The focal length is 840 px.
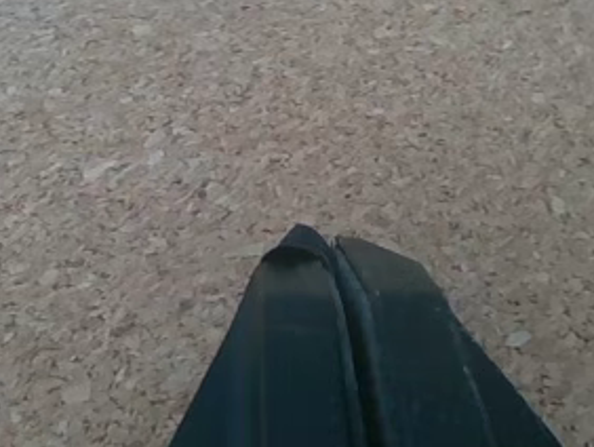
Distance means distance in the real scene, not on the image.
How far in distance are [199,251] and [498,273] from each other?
41 mm

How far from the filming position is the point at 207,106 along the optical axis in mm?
137

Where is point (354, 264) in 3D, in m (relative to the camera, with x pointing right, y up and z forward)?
(0.006, -0.005, 0.094)

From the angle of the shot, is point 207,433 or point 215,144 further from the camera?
point 215,144

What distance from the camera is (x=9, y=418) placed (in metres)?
0.10

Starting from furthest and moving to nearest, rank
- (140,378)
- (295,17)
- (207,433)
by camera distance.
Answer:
1. (295,17)
2. (140,378)
3. (207,433)

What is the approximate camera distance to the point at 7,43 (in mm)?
149

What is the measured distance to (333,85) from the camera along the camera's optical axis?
14.1 cm

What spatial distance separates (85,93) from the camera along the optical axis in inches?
5.48

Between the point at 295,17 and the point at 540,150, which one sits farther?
the point at 295,17

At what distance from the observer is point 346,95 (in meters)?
0.14

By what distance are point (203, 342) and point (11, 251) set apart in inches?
1.26

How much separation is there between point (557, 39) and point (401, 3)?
2.9cm

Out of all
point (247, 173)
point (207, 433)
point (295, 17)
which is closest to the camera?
point (207, 433)

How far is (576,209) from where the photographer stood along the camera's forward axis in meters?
0.12

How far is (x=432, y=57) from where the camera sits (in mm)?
146

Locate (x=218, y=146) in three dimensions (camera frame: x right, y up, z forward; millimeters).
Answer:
(-12, 12, 131)

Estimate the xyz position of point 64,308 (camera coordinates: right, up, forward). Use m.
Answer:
(-0.031, -0.011, 0.110)

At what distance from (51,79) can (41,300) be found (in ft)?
0.16

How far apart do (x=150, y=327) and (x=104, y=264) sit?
1.3 centimetres

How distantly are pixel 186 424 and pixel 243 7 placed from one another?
103 millimetres

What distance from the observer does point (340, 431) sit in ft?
0.22

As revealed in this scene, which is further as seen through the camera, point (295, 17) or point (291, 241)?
point (295, 17)
